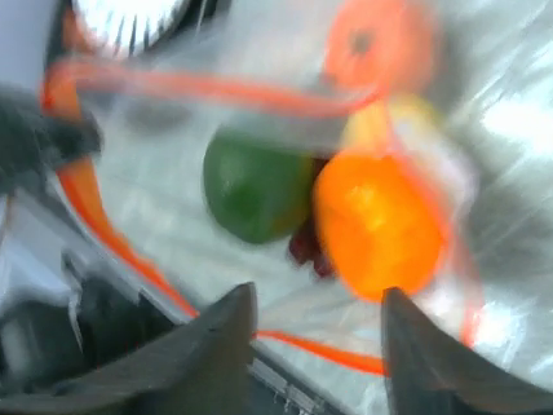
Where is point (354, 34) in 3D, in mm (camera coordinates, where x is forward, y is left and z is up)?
(330, -51, 112)

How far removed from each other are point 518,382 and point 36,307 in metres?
0.433

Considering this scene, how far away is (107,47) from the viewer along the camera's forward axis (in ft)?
1.871

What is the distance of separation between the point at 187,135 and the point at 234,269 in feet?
0.464

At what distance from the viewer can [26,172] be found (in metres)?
0.179

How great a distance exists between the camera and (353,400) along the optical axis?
1.248 feet

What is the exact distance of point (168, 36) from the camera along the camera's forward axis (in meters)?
0.525

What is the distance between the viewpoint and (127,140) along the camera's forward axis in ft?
1.852

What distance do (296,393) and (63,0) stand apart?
0.502 m

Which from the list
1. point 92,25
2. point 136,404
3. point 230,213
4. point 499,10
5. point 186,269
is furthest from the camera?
point 92,25

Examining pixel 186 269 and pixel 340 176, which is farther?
pixel 186 269

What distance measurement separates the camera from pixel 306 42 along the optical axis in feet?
1.391

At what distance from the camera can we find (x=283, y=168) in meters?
0.272

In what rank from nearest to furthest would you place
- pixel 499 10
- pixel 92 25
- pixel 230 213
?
pixel 230 213 < pixel 499 10 < pixel 92 25

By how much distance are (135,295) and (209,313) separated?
1.431ft

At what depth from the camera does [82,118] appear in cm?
18.3

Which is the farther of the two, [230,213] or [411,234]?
[230,213]

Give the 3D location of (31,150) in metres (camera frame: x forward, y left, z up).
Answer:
(0.178, 0.080, 0.019)

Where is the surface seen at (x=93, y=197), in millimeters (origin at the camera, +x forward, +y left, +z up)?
(205, 70, 4)

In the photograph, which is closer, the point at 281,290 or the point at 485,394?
the point at 485,394

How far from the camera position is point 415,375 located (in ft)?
0.291

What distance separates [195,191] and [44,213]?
25.8 centimetres

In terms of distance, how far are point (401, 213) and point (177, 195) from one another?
31.6 centimetres
